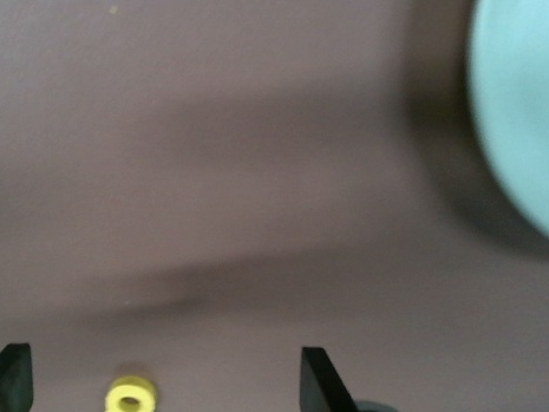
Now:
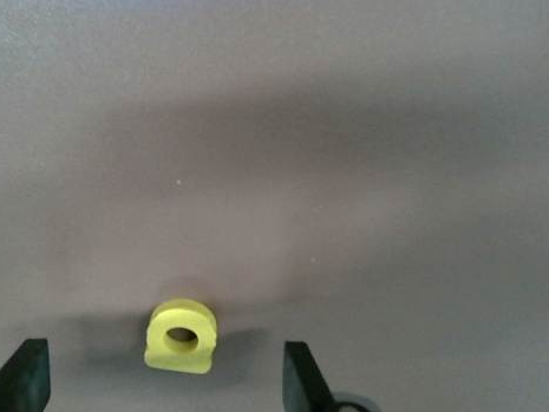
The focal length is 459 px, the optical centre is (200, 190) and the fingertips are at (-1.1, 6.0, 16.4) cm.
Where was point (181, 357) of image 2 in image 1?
out of view
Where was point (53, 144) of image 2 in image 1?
[49, 278]
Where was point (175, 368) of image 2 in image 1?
out of view
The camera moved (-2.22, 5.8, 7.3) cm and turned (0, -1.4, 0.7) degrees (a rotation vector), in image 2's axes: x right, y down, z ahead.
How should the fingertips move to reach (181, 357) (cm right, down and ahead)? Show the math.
In image 1: out of view, so can't triangulate
Estimated depth ~ 16.0 cm
Right of the camera = (x - centre x) * depth / focal length = (181 - 200) * 16.0 / 459 = -0.7 cm
Down from the camera = (y - centre y) * depth / focal length = (357 - 190) * 16.0 / 459 = 5.8 cm
From the fingertips = (right, down, depth) - fingertips = (-0.7, 5.8, 16.0) - (-1.1, 6.0, 16.4) = (0.4, -0.2, -0.4) cm
Would the fingertips close on that exact spot? yes
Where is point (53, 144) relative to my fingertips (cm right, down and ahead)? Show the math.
In image 1: (49, 278)
Lens distortion: small
With the camera's turn undone = (49, 278) rotated by (0, 1.4, -0.7) degrees = (62, 279)
Shift in y = 279 - 144 = 135 px
Pixels from centre = 279 - 190 = 89 px
Depth = (focal length * move down - pixels from centre * move ahead) / shift = (459 * 5.8 - 89 * 7.3) / 135 = (2662.2 - 649.7) / 135 = 2012.5 / 135 = 14.9 cm
Right of the camera = (x - centre x) * depth / focal length = (53 - 200) * 14.9 / 459 = -4.8 cm
Down from the camera = (y - centre y) * depth / focal length = (144 - 190) * 14.9 / 459 = -1.5 cm
From the fingertips = (right, down, depth) - fingertips = (-4.8, -1.5, 14.9) - (-1.1, 6.0, 16.4) = (-3.7, -7.5, -1.5) cm
Would the fingertips close on that exact spot? no
